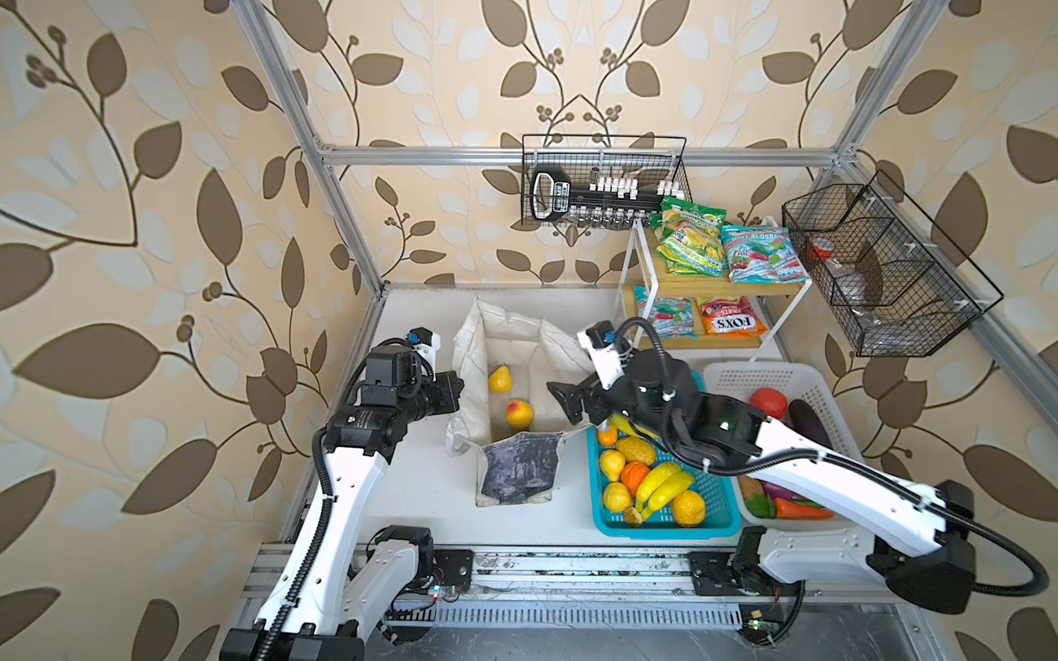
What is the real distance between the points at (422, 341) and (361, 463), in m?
0.236
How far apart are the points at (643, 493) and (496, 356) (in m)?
0.452
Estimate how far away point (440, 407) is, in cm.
66.5
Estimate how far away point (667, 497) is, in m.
0.769
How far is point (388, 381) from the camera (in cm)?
55.1
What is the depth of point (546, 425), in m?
0.910
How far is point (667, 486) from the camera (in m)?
0.781
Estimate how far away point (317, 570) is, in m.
0.408
